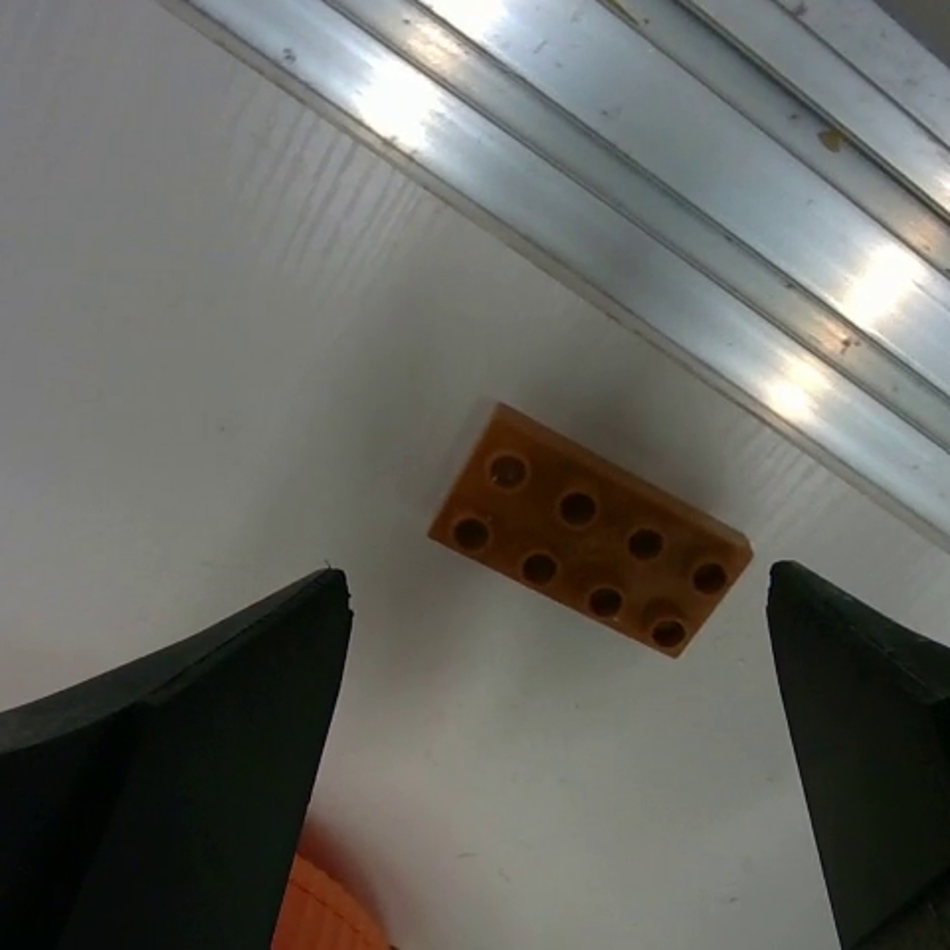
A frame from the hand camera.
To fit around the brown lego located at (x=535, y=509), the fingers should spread 31 mm.
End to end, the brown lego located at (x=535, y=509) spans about 61 mm.
